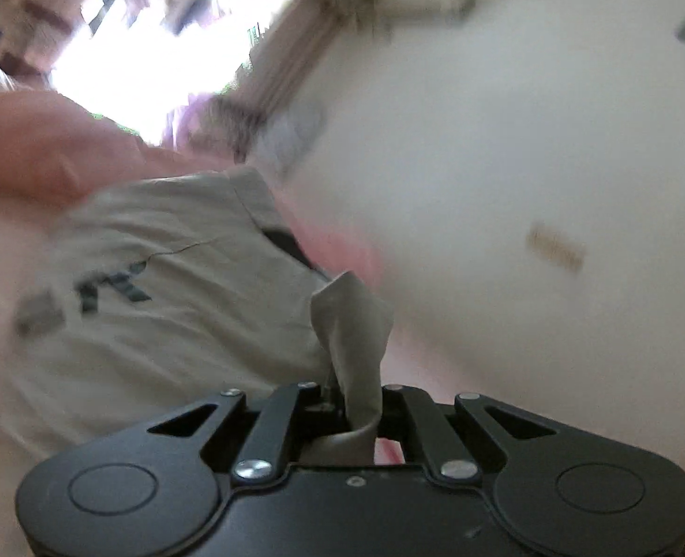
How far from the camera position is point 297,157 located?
2.327 metres

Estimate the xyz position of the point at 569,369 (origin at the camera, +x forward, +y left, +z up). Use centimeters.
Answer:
(101.0, -80.6, -32.4)

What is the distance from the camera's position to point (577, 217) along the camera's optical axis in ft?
3.590

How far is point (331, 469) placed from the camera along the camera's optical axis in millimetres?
61

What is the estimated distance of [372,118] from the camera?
195.9 centimetres

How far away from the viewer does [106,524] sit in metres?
0.036

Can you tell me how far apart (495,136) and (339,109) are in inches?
47.10

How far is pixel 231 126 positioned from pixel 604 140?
221.1 cm

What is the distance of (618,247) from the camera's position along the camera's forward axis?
96.4 centimetres

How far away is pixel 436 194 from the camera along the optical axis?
154.9cm

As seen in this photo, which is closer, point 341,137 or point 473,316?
point 473,316

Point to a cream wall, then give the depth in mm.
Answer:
[515,165], 1312 mm

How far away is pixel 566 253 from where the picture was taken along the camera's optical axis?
1.105 m

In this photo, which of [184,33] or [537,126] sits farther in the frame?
[184,33]

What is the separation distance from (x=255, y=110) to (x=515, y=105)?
1.700m

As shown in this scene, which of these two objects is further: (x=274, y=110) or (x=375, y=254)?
(x=274, y=110)

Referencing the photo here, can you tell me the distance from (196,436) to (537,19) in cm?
226.5

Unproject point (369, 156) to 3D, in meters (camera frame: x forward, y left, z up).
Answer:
(1.903, -0.150, 0.704)

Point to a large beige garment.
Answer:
(162, 268)
